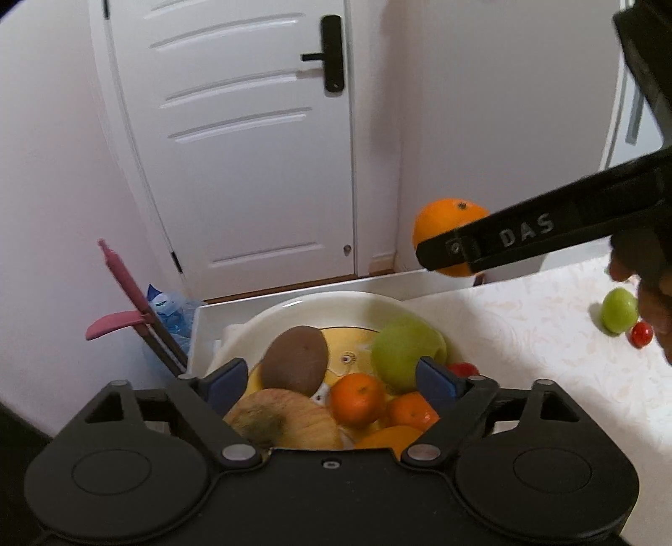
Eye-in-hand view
Q1. Please identify which of the kiwi near column 296, row 360 and the spot at pixel column 149, row 290 is nearest the camera.
A1. The kiwi near column 296, row 360

Q2. Tell me the distance from the camera to the green apple near column 402, row 353.
A2. 20.3 cm

Q3. Which is nearer to us in this shot, the reddish apple near column 285, row 422 or the spot at pixel column 263, row 342?
A3. The reddish apple near column 285, row 422

Q4. Give me the depth of the floral tablecloth near column 524, row 336.
A4. 26.4 cm

Q5. What's the depth of the cream bowl near column 318, row 304 in this frame?
A5. 26.8 cm

Q6. Could you estimate how far the spot at pixel column 290, row 147 is from the camera?
A6. 99.5 cm

Q7. If I'm looking through this camera, how far away is the spot at pixel column 595, row 371?
A7. 22.3 cm

